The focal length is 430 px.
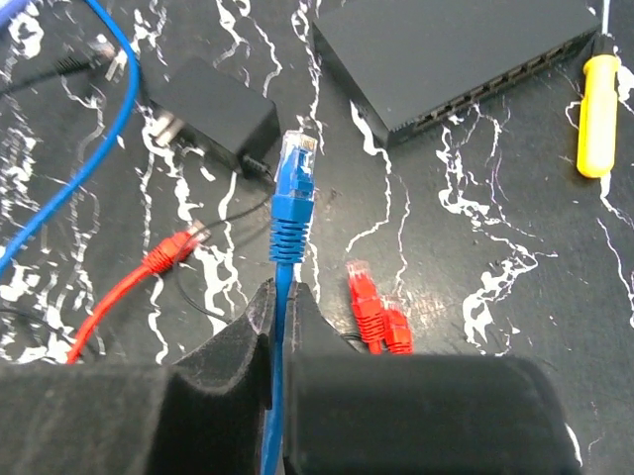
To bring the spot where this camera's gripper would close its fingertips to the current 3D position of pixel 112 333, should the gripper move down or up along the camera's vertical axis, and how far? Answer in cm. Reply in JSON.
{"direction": "down", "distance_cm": 3.9}

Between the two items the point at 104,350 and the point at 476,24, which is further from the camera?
the point at 476,24

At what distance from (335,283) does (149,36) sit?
0.237m

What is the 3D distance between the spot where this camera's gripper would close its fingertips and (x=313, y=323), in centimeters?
4.7

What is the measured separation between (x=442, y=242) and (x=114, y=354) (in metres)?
0.208

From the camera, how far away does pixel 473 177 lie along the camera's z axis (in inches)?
10.88

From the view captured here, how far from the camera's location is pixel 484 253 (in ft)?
0.856

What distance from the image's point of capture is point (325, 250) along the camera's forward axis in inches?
10.44

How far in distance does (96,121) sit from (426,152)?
0.759ft

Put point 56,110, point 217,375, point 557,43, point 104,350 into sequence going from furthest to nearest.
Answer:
point 56,110 → point 557,43 → point 104,350 → point 217,375

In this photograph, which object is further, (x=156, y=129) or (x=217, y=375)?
(x=156, y=129)

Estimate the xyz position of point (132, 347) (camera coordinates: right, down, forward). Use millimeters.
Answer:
(-110, 66, 251)

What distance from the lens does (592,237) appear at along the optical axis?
26.1 cm

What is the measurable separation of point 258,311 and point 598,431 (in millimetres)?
218

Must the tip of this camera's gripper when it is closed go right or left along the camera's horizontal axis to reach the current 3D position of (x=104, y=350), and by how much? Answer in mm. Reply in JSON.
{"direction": "left", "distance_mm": 115}

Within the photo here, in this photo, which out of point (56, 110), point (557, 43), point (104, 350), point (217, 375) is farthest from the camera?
point (56, 110)

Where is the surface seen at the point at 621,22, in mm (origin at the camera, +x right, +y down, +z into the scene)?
(216, -152, 308)

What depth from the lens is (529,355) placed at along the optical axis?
242mm

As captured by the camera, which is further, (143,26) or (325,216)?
(143,26)

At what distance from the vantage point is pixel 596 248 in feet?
0.850

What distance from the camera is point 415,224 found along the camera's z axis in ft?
0.880

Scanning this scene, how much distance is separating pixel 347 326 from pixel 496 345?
85mm

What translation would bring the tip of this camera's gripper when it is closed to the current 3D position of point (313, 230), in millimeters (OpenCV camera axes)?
(9, -24, 121)

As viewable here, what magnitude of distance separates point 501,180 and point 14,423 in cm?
28.6

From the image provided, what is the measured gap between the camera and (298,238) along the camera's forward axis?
13.5 cm

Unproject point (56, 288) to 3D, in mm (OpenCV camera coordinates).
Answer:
(-164, 32, 265)

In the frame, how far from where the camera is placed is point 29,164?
29.3cm
